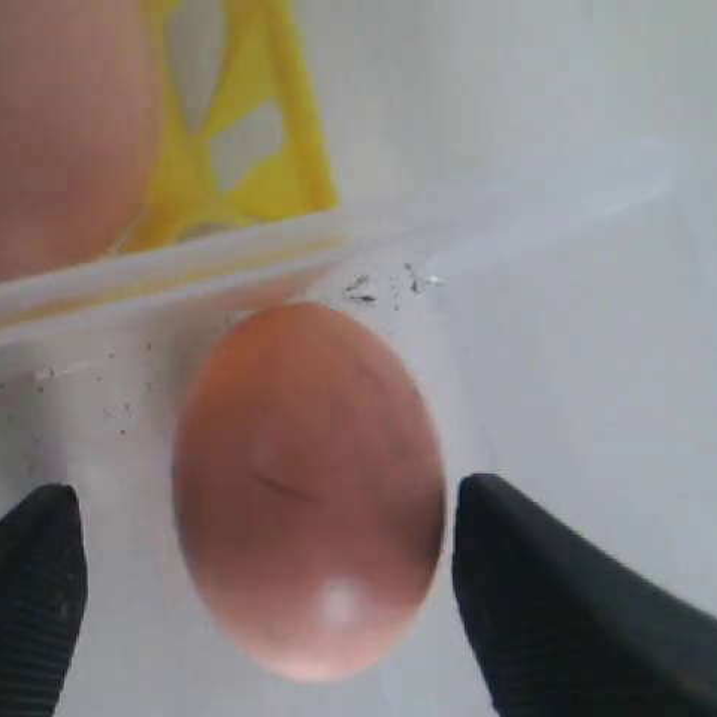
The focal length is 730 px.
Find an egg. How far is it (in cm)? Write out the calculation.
Position in the image: (306, 484)
Edges: (300, 304), (319, 680)
Span in pixels = sqrt((319 - 300)^2 + (680 - 304)^2) = 376 px
True span ≈ 5.5 cm
Distance from the camera = focal length * true span / span in pixels = 730 * 5.5 / 376 = 10.7 cm
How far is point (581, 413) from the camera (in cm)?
17.0
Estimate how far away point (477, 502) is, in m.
0.108
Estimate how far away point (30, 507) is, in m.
0.107
